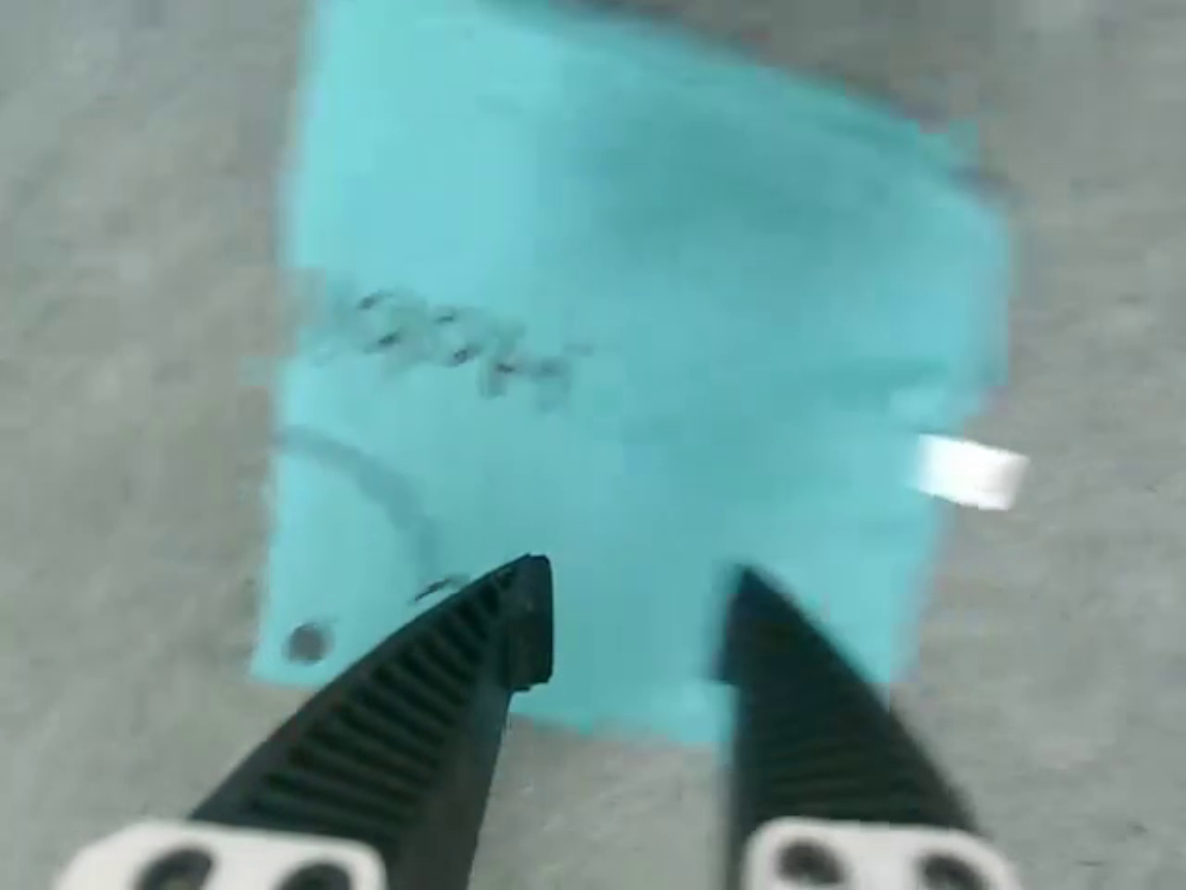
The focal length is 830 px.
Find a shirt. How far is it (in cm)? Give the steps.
Pixel: (630, 355)
Edges: (289, 349), (985, 395)
Span in pixels = sqrt((985 - 289)**2 + (395 - 349)**2) = 698 px
True span ~ 17.4 cm
Depth = focal length * true span / span in pixels = 830 * 17.4 / 698 = 20.7 cm
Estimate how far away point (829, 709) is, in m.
0.10
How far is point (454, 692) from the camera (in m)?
0.10
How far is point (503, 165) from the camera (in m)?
0.20
